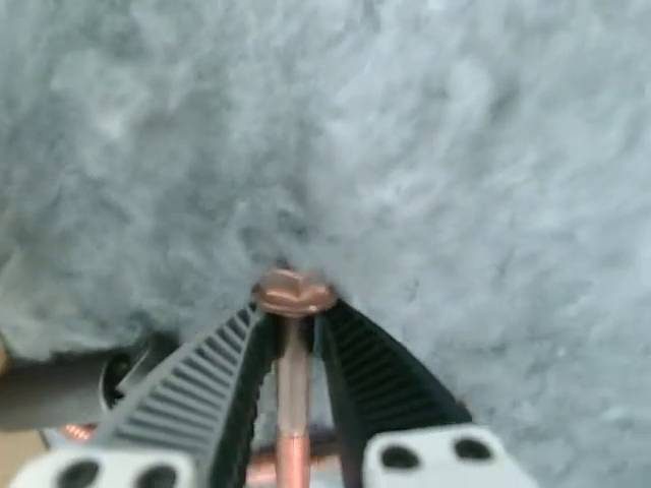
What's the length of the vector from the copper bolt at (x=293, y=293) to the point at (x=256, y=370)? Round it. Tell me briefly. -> ~2 centimetres
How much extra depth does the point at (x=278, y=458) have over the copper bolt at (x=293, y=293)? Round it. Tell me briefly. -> Estimated 2 centimetres.
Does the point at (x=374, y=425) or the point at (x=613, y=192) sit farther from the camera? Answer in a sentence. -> The point at (x=613, y=192), it's more distant.
